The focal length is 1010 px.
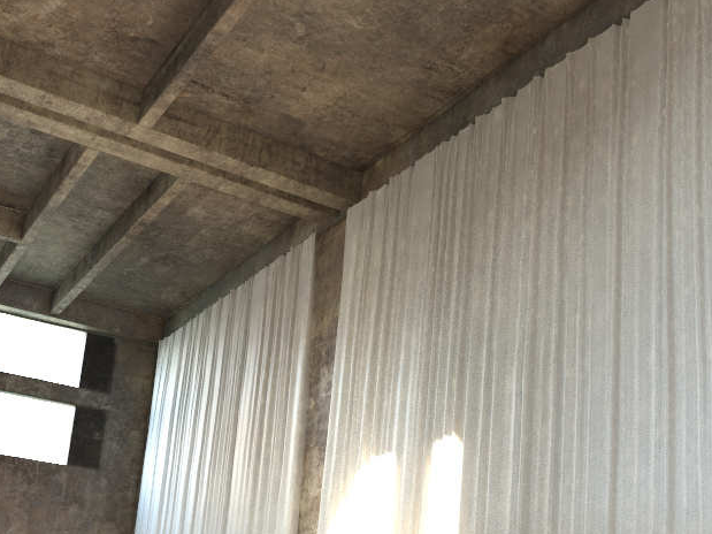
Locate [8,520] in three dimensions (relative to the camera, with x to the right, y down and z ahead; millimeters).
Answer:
(-7354, 5345, 21280)

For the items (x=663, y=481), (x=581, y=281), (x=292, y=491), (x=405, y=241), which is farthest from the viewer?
(x=292, y=491)

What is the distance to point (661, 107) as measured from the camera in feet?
34.3

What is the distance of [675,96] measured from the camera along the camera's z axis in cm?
1036

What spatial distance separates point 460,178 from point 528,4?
2.30 m

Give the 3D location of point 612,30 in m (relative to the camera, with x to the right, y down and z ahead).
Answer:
(2.84, -2.58, 11.58)

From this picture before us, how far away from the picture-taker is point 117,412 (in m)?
23.2

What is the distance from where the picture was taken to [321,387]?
1597cm

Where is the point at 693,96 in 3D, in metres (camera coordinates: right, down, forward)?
(3.30, -1.65, 10.10)

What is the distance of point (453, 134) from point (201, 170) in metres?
4.05

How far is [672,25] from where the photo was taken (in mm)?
10739

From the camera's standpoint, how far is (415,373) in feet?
43.4

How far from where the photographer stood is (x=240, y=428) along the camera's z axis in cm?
1797

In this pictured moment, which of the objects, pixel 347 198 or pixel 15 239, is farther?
pixel 15 239

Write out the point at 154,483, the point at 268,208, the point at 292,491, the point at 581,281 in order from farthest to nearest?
the point at 154,483
the point at 268,208
the point at 292,491
the point at 581,281

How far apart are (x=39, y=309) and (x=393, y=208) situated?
35.9 ft

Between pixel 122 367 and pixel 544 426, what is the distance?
49.1 ft

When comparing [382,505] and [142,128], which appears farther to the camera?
[142,128]

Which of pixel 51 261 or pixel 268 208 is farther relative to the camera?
pixel 51 261

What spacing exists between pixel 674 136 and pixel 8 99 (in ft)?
30.3

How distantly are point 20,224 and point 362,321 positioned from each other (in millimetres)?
7728

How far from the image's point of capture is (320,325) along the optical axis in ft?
54.5

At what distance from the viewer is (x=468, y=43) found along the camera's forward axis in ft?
43.8
